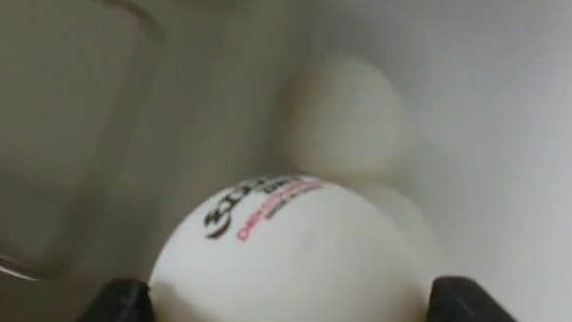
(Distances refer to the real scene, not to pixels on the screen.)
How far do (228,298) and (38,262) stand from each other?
0.197 meters

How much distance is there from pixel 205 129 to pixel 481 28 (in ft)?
0.333

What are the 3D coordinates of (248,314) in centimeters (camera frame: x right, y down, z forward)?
(-0.5, 1.9, 10.9)

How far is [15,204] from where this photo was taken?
0.298 m

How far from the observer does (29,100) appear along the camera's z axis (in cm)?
30.8

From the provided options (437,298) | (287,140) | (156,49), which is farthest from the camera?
(156,49)

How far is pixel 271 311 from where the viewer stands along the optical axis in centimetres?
10.8

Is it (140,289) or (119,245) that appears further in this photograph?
(119,245)

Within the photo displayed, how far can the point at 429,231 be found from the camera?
0.282 meters

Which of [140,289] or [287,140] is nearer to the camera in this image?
[140,289]

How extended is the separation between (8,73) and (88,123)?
3.6cm

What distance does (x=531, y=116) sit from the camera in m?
0.296

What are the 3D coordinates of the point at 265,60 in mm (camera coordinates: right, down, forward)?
(-5, -23, 205)

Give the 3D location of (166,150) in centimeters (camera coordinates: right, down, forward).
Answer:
(-4.1, -0.3, 30.0)

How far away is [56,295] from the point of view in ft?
0.946

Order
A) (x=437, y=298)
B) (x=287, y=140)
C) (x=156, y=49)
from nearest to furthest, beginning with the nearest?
(x=437, y=298)
(x=287, y=140)
(x=156, y=49)

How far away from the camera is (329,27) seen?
31.0 cm

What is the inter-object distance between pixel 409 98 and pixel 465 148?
0.082 feet

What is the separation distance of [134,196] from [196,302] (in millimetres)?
190

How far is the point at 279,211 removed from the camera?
0.376 feet

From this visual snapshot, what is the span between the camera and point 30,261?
0.292 meters

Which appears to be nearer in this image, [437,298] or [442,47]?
[437,298]

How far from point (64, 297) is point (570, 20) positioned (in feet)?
0.635
